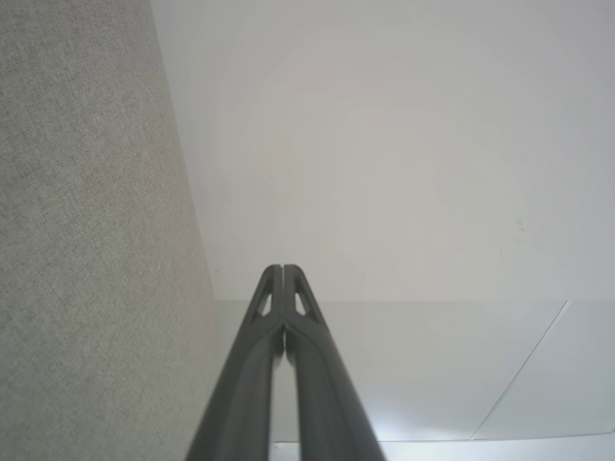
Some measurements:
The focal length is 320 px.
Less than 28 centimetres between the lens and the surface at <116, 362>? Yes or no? Yes
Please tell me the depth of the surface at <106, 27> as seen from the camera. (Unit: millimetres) The surface at <106, 27> sits about 206 millimetres away.
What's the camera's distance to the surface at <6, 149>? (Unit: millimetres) Its depth is about 128 millimetres.
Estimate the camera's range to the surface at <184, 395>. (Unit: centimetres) 35.3 centimetres or so.
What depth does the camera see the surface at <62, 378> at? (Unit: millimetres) About 165 millimetres from the camera.
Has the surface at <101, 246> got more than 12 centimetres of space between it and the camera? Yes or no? Yes
